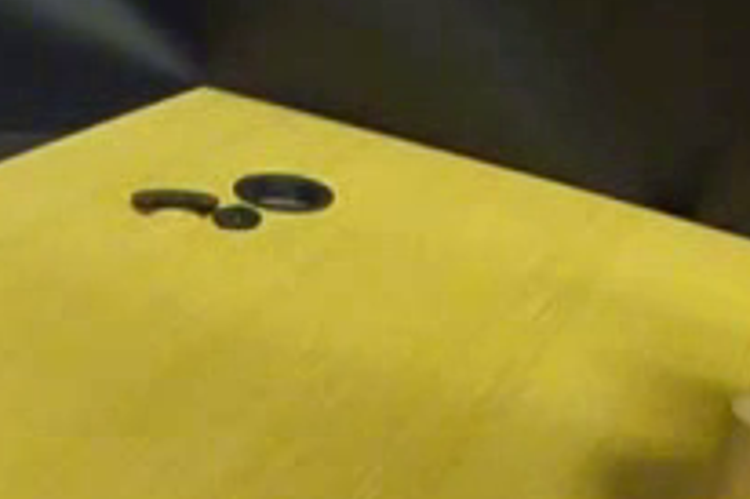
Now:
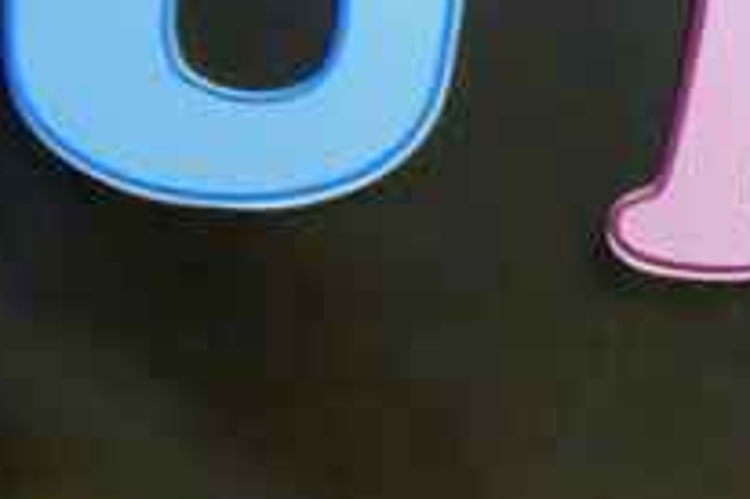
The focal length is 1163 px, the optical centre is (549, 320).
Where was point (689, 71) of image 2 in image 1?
out of view
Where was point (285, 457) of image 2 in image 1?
out of view
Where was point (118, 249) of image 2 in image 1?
out of view
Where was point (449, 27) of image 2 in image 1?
out of view
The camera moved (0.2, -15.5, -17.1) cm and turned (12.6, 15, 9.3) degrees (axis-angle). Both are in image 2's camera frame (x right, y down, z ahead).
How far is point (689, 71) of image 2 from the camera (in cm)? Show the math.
Same point in image 1: out of view, so can't triangulate
Estimated depth ≈ 68.2 cm
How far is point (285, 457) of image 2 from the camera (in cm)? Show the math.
Same point in image 1: out of view, so can't triangulate
Estimated depth ≈ 78.3 cm
